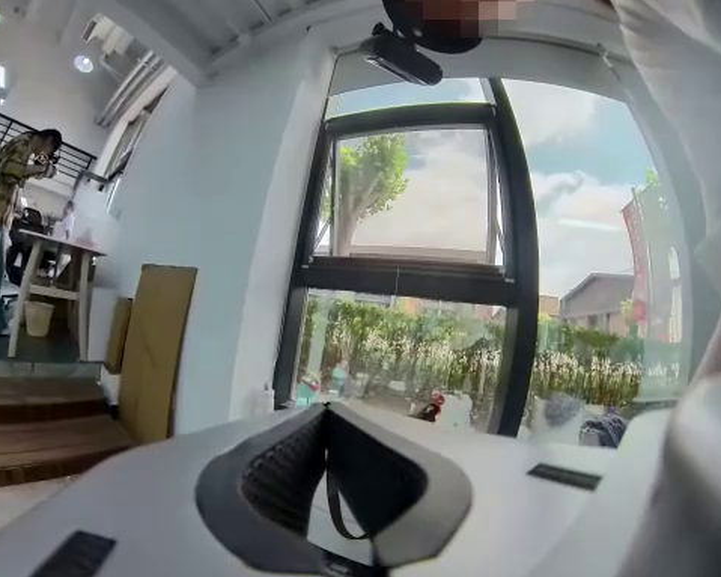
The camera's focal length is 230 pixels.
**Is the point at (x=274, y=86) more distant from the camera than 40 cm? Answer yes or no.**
Yes.

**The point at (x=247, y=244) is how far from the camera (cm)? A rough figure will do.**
73 cm.

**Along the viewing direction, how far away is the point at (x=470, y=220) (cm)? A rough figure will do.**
87 cm.

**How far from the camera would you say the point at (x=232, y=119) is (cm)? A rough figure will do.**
93 cm.

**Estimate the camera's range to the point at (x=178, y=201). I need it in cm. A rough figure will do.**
94 cm.

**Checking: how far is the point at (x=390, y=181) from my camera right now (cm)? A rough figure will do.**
100 cm.

